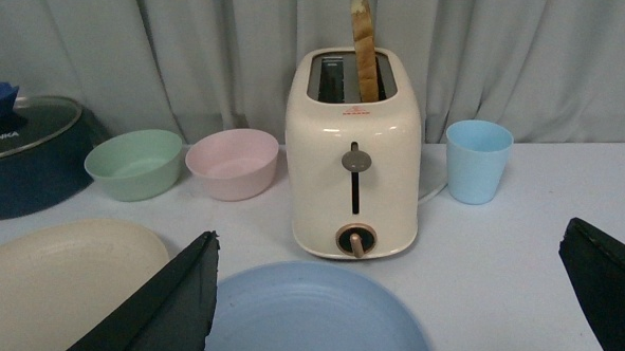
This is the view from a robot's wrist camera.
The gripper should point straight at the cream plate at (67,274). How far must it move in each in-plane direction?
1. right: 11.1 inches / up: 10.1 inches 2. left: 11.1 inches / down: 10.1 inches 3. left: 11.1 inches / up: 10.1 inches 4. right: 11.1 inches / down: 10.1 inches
2
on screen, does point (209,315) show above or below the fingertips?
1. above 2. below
2
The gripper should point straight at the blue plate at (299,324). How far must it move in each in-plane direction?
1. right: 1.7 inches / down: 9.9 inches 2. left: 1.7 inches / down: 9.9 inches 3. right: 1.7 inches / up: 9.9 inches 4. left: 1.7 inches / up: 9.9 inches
2
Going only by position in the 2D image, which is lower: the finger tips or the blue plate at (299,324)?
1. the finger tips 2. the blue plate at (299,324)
2
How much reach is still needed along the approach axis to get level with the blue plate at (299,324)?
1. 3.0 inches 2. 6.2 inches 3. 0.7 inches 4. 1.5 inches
2
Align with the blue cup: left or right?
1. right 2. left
1
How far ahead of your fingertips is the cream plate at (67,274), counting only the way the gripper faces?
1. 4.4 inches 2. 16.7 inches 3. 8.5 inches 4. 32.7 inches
3
